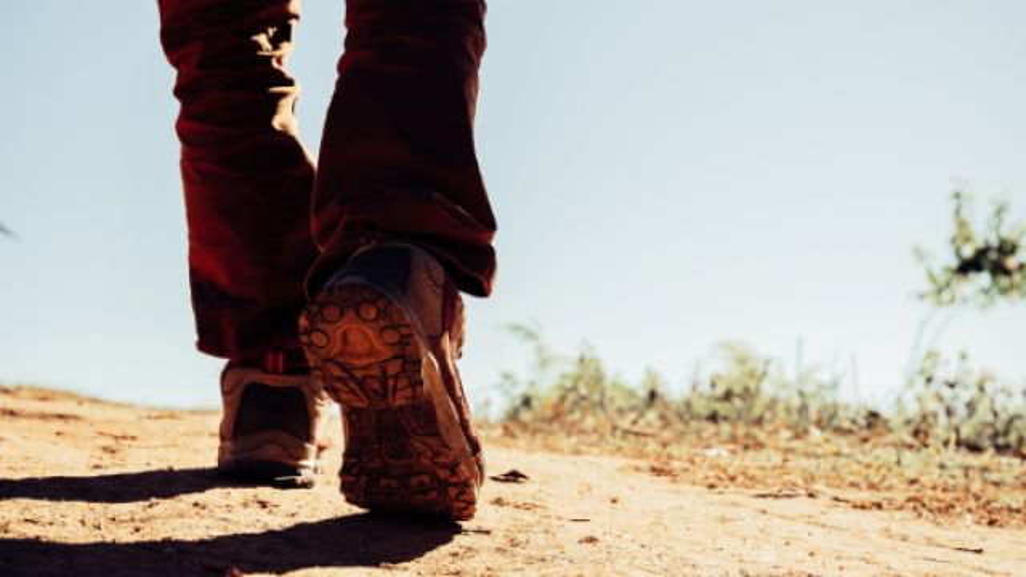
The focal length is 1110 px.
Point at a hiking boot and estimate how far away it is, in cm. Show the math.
Location: (396, 382)
Endpoints: (367, 247), (425, 513)
Size in the image = √((425 - 367)² + (513 - 247)²) = 272 px
True size ≈ 23.0 cm
Distance from the camera = focal length · true size / size in the image = 1110 · 23.0 / 272 = 93.9 cm
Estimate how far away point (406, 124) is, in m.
1.026
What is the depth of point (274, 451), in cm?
122.3
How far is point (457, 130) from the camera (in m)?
1.037
